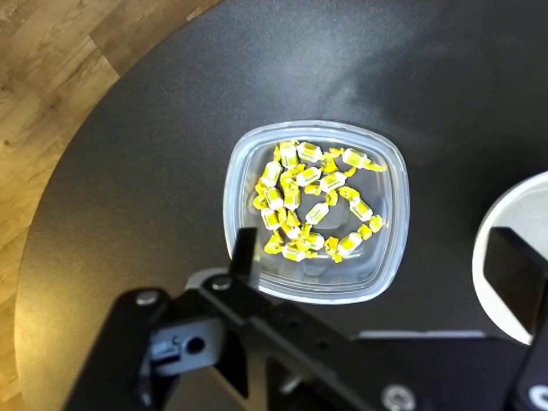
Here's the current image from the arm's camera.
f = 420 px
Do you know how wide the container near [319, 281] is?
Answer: 18.5 centimeters.
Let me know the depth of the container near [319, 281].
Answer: 44.8 centimeters.
